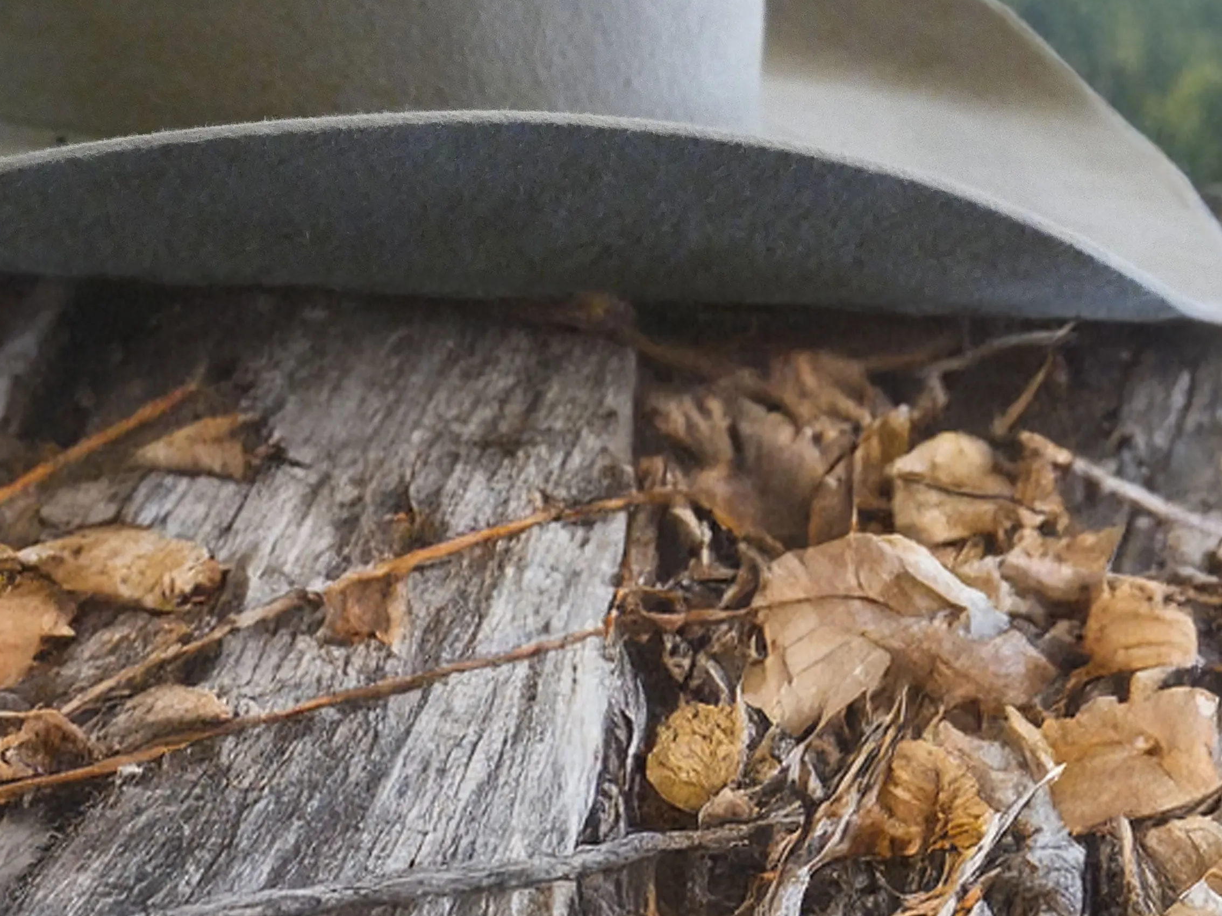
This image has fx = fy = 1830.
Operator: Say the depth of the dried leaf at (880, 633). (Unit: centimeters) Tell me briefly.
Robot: About 30.8 cm.
